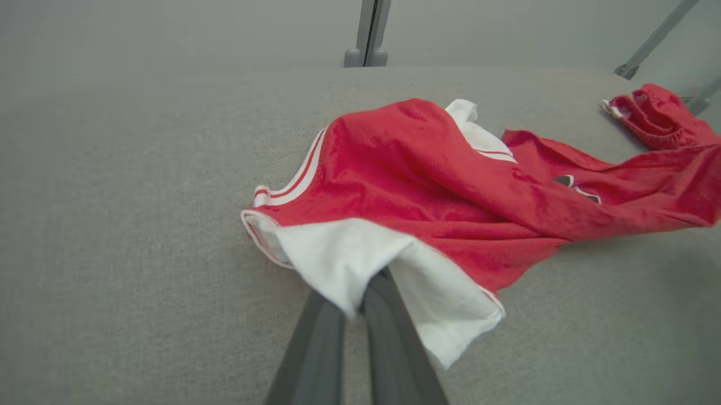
Operator: What's the distance to the spot at (x=394, y=156) from the camera position?
a. 385 mm
b. 219 mm
Robot: b. 219 mm
Operator: Can you tell how much farther the camera is from the spot at (x=83, y=35) than from the spot at (x=386, y=215)?
a. 243 mm
b. 489 mm
c. 693 mm
d. 344 mm
Robot: a. 243 mm
Operator: What's the distance from my viewpoint to the spot at (x=158, y=33)?
a. 252 mm
b. 126 mm
c. 501 mm
Robot: c. 501 mm
Operator: Depth reading at the spot at (x=562, y=49)?
a. 472 mm
b. 800 mm
Robot: b. 800 mm
Operator: If I'm looking through this camera, how far away is the spot at (x=601, y=53)?
a. 1185 mm
b. 843 mm
c. 600 mm
d. 1666 mm
Robot: b. 843 mm
Operator: The spot at (x=189, y=55) closer than 200 mm to the lens?
a. Yes
b. No
Robot: b. No
Operator: For the log: distance between the spot at (x=601, y=53) and the spot at (x=83, y=35)?
a. 841 mm
b. 1349 mm
c. 2164 mm
Robot: b. 1349 mm
